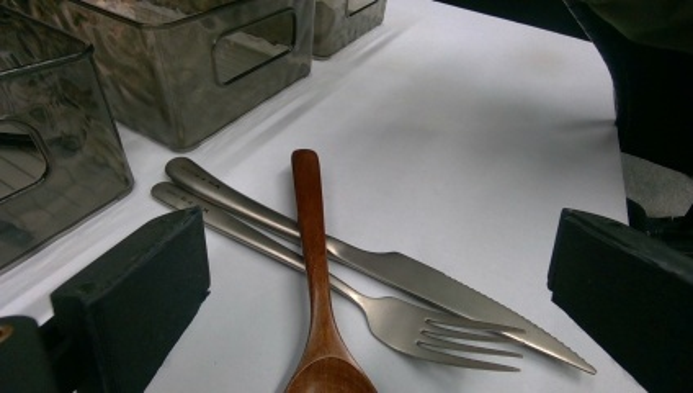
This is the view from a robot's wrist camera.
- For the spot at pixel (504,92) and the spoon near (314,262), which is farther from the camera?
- The spot at pixel (504,92).
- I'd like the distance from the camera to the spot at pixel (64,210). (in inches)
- 6.5 in.
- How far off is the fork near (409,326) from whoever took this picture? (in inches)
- 6.2 in.
